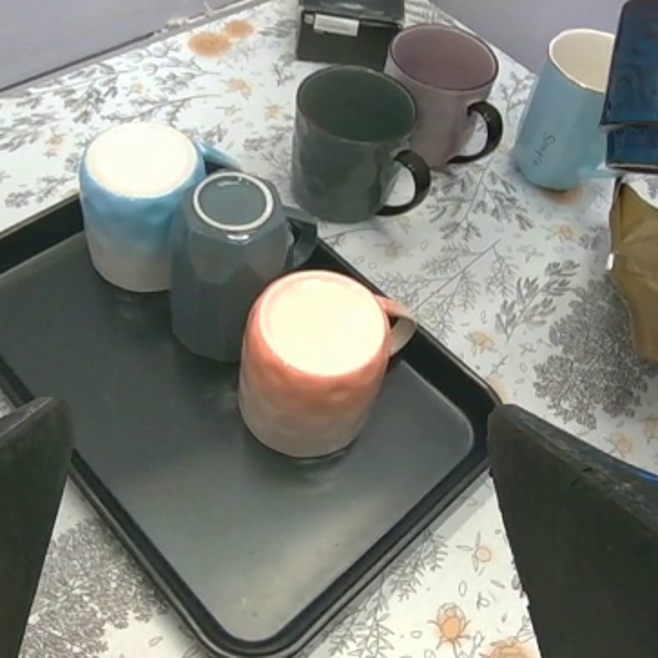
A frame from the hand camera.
Does nudging the blue mug at pixel (559, 149) on its left side, as the camera sees it, move it farther or closer, relative to the grey mug at pixel (236, 240)? farther
Pick the item nearer the photo's right edge: the grey mug at pixel (236, 240) or the blue mug at pixel (559, 149)? the blue mug
